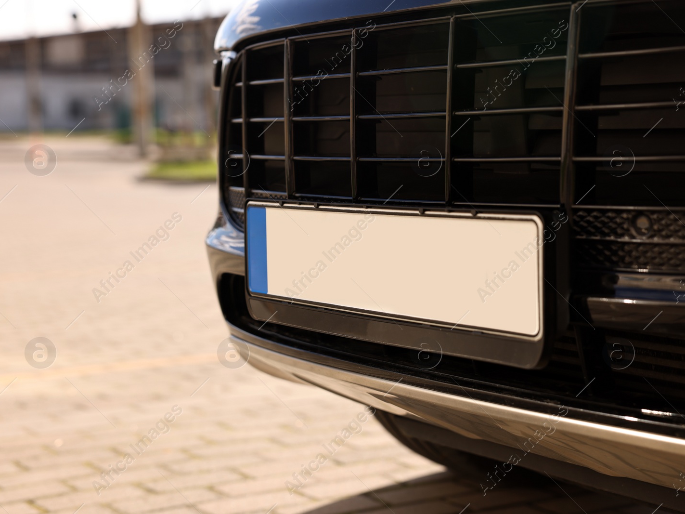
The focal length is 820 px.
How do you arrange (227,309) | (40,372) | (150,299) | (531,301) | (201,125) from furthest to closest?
1. (201,125)
2. (150,299)
3. (40,372)
4. (227,309)
5. (531,301)

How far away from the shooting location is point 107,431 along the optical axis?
3485mm

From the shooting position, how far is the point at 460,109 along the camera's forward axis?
1.94m

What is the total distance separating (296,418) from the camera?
3.64m

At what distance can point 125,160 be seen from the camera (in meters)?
30.9

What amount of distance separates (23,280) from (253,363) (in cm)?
498

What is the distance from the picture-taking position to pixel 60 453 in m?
3.24

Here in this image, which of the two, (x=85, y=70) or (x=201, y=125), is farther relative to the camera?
(x=85, y=70)

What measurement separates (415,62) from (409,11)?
14 centimetres

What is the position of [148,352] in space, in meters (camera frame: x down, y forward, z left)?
(0.56, 4.72, 1.13)

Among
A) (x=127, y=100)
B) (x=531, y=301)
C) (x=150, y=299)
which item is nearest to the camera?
(x=531, y=301)

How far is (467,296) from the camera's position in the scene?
1.92 m

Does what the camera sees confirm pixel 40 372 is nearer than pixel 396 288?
No

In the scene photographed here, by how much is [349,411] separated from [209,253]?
1.32m

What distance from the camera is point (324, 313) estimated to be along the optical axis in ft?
7.48

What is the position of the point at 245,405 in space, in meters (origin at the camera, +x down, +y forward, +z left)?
(0.70, 3.83, 0.45)

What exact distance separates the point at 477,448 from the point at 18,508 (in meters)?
1.59

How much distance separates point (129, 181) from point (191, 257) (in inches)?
545

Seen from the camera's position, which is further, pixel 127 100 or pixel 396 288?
pixel 127 100

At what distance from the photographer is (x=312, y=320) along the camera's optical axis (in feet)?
7.60

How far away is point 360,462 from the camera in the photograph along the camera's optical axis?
10.5 feet

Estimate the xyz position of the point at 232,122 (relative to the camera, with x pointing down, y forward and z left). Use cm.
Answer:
(-45, 270, 36)

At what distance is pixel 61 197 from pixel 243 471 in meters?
13.7
